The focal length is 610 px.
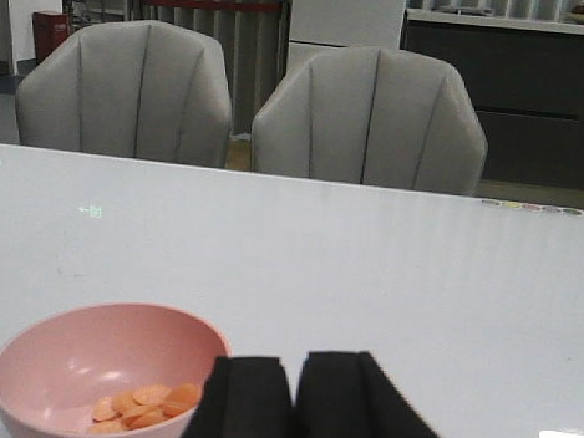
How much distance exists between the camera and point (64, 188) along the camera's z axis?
0.80m

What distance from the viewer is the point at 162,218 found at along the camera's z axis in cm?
72.6

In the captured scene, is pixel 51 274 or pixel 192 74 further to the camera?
pixel 192 74

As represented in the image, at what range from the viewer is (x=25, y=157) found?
2.961ft

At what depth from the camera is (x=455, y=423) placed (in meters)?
0.42

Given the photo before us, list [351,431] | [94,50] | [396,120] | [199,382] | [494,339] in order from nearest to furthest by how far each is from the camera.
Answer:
[351,431] → [199,382] → [494,339] → [396,120] → [94,50]

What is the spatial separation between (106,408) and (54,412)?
3.1 cm

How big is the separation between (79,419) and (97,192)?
0.46m

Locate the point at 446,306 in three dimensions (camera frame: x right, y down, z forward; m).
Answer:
(0.145, 0.082, 0.577)

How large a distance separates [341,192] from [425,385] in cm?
44.7

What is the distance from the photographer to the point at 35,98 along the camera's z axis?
4.440ft

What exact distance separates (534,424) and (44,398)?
1.062 ft

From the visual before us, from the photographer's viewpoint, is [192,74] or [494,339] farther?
[192,74]

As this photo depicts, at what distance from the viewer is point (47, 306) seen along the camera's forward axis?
1.686ft

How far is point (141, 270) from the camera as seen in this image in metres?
0.59

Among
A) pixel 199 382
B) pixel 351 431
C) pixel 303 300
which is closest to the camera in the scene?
pixel 351 431

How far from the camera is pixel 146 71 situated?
1436 millimetres

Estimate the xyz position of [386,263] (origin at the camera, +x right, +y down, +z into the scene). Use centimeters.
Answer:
(10.1, 4.7, 65.7)

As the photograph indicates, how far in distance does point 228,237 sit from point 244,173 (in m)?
0.25

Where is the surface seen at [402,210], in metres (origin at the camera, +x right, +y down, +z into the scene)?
(0.147, -0.011, 0.819)

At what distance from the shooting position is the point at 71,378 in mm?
391

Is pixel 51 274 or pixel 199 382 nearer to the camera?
pixel 199 382

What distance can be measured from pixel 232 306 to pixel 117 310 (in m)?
0.15
